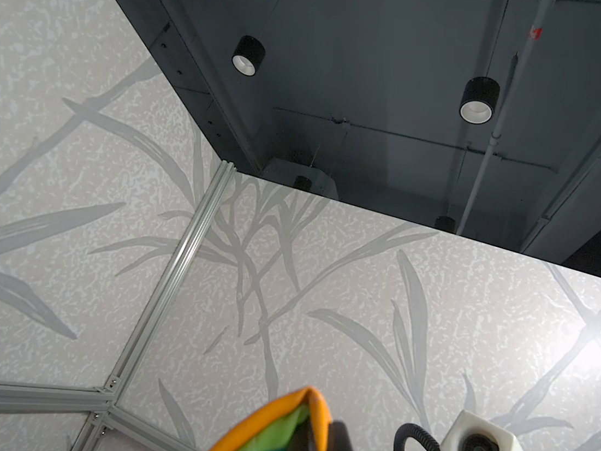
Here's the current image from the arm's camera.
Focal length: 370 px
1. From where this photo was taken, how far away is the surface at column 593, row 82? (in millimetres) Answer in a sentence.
The surface at column 593, row 82 is at a depth of 2418 millimetres.
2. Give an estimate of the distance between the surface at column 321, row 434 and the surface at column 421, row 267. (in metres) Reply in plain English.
Straight-line distance, the surface at column 321, row 434 to the surface at column 421, row 267: 0.734 metres.
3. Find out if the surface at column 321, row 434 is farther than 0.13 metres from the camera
No.
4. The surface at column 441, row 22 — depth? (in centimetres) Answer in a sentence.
From the viewpoint of this photo, the surface at column 441, row 22 is 255.4 centimetres away.
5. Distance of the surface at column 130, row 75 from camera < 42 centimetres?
No.
